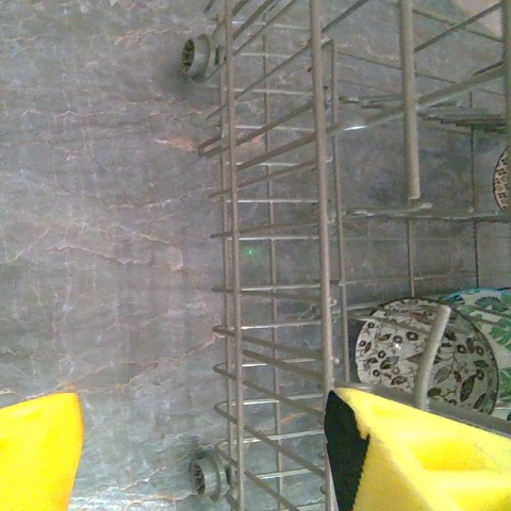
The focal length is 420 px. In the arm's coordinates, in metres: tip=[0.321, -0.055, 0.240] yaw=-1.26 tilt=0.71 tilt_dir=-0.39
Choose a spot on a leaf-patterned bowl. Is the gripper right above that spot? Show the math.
Leaf-patterned bowl: pixel (392, 338)
Where the gripper would land: (50, 328)
Error right in the image ≈ 0.309 m
Error up in the image ≈ -0.026 m
Image right, in the arm's axes = (cos(yaw), sin(yaw)) = (cos(-1.26), sin(-1.26)) = (0.306, -0.952)
Image up, in the arm's axes = (-sin(yaw), cos(yaw)) = (0.952, 0.306)
Move = error right * image right + error up * image up = 0.309 * (0.306, -0.952) + (-0.026) * (0.952, 0.306) = (0.070, -0.302) m
New position = tip + move = (0.321, -0.055) + (0.070, -0.302) = (0.391, -0.357) m
Distance to move = sqrt(0.070^2 + (-0.302)^2) = 0.310 m
Lined up (within 0.02 m)? 0.310 >= 0.02, so no
